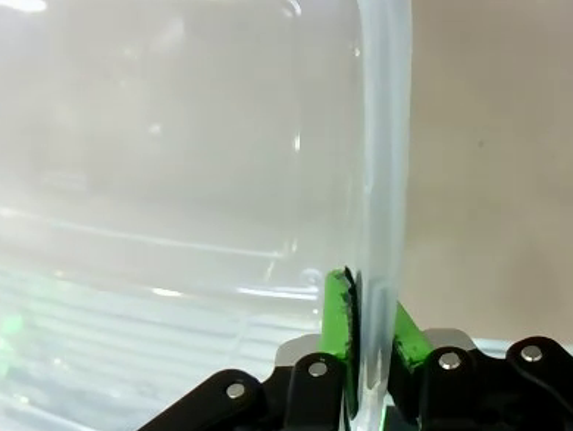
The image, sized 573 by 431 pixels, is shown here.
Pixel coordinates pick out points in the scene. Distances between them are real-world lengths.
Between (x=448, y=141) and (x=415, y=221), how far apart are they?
6.1 centimetres

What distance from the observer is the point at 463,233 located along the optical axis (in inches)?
13.86

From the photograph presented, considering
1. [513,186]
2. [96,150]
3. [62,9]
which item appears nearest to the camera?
[62,9]

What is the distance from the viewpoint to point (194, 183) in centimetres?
28.0

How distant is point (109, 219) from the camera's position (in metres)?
0.299

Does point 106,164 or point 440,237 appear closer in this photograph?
point 106,164

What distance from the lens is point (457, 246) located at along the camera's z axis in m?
0.358

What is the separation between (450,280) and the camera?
0.372 m

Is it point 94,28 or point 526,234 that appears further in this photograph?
point 526,234

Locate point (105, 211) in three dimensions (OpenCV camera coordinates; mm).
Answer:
(-105, -2, 298)

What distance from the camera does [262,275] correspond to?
28.5 centimetres

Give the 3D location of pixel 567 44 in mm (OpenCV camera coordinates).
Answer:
(168, -102, 279)

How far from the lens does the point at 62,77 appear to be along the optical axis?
0.885ft

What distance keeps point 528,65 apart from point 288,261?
0.184m

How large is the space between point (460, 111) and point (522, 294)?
15.1 cm

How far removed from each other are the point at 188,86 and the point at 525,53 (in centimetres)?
19.7

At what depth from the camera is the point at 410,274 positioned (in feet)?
1.233

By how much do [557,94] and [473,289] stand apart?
0.503ft

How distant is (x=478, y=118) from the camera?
0.313m

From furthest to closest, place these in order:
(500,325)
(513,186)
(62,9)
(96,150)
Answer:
(500,325) > (513,186) > (96,150) > (62,9)

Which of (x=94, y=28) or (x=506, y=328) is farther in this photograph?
(x=506, y=328)

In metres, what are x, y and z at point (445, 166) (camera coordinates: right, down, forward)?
(0.102, -0.031, 0.332)

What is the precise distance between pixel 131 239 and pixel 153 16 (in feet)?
0.406
